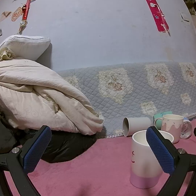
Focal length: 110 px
In this photo, does the pink drip-pattern mug at (170, 123) lie less than 5 inches from the point the shot was taken from? Return JSON. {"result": false}
Does the camera see the point at (133, 158) from a shorter distance than the plain white cup at (135, 124)? Return JSON. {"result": true}
What's the depth to the point at (25, 109) in inches? Return JSON. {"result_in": 10.2}
